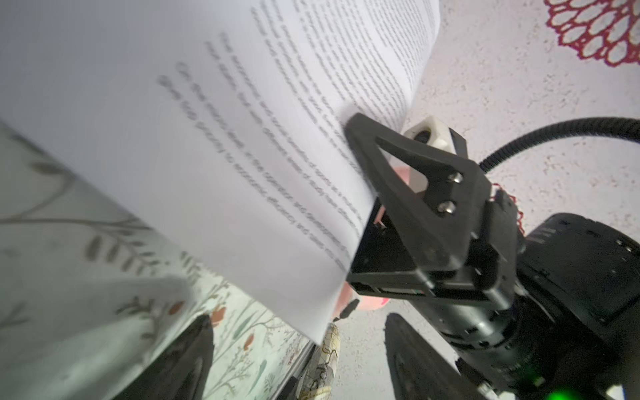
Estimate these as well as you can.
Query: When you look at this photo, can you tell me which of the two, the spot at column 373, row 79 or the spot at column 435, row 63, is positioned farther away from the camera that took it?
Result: the spot at column 435, row 63
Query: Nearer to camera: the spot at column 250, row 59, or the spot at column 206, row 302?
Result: the spot at column 250, row 59
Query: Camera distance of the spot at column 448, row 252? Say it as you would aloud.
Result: nine centimetres
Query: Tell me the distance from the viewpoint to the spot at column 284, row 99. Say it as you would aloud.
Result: nine centimetres
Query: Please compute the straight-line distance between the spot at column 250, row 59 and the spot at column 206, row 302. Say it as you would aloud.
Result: ten centimetres
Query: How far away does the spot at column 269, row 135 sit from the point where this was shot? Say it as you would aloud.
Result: nine centimetres
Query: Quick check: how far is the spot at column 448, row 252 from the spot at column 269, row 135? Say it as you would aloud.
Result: nine centimetres
